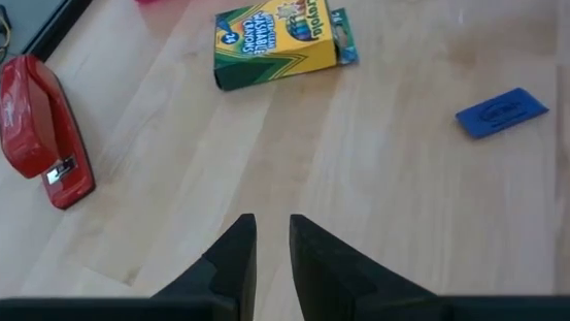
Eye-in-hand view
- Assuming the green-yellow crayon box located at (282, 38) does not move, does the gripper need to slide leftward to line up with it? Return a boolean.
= false
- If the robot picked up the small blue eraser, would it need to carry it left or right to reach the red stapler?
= left
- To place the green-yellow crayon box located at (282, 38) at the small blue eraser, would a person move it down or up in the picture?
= down
